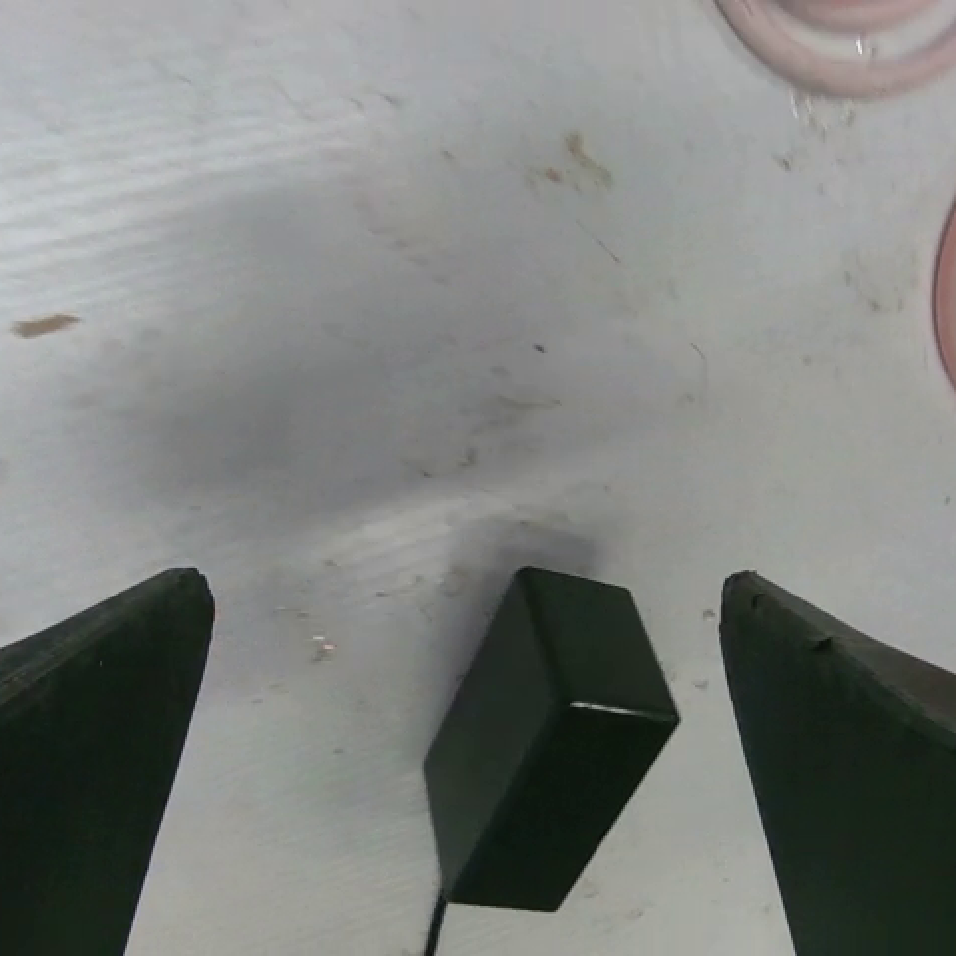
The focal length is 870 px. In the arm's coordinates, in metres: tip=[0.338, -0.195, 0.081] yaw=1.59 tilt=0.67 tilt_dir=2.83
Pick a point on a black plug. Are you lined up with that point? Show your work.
Black plug: at (548, 767)
Going straight down, the gripper lands at: (402, 487)
Gap right in the picture ≈ 0.021 m
Gap up in the picture ≈ -0.047 m
Picture right, in the arm's axes = (cos(yaw), sin(yaw)) = (cos(1.59), sin(1.59)) = (-0.019, 1.000)
Picture up, in the arm's axes = (-sin(yaw), cos(yaw)) = (-1.000, -0.019)
Move = gap right × picture right + gap up × picture up = 0.021 × (-0.019, 1.000) + (-0.047) × (-1.000, -0.019) = (0.047, 0.022) m
New position = tip + move = (0.338, -0.195) + (0.047, 0.022) = (0.385, -0.173) m
Length of the move = √(0.047² + 0.022²) = 0.052 m
Lined up (within 0.02 m)? 0.052 ≥ 0.02, so no
